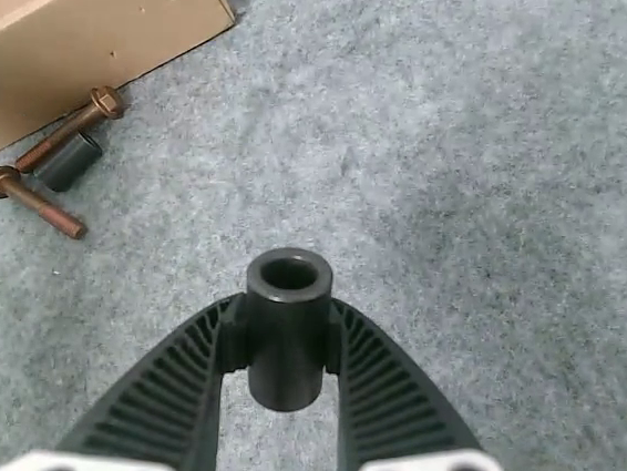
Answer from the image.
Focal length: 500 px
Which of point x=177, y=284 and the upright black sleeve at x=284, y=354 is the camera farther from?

Farther: point x=177, y=284

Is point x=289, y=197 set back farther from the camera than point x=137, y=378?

yes

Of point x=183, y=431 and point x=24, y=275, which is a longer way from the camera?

Point x=24, y=275, I'd say.

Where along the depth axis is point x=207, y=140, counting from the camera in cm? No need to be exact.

27 centimetres.

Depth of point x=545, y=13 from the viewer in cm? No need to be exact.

24 centimetres or so.

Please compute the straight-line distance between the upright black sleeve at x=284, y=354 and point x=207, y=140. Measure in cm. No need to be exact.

I'd say 18 centimetres.

